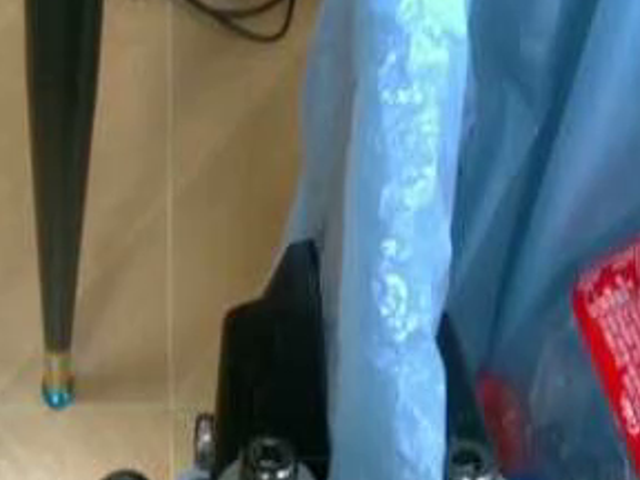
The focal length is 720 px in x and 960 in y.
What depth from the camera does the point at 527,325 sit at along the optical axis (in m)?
0.21

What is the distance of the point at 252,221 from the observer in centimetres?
88.7

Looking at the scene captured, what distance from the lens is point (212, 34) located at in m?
0.97

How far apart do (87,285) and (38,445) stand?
147 millimetres

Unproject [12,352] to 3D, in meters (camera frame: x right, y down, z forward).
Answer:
(-0.337, 0.092, 0.766)

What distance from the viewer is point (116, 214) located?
2.791ft

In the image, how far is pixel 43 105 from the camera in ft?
1.52

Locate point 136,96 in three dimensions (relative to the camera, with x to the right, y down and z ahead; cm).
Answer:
(-23.2, -13.6, 91.2)

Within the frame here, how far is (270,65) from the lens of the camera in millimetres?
971

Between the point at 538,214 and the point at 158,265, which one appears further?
the point at 158,265

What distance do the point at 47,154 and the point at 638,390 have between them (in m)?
0.41

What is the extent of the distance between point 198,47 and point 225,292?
267mm

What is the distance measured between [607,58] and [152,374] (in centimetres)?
68.4

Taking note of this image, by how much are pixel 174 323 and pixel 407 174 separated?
746mm

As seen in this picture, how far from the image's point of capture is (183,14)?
97.0 cm

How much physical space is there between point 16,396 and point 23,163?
218mm

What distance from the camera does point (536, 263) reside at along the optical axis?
205 mm

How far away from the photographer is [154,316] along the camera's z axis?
0.82 m

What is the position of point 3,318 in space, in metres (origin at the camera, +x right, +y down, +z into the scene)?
(-0.351, 0.066, 0.776)
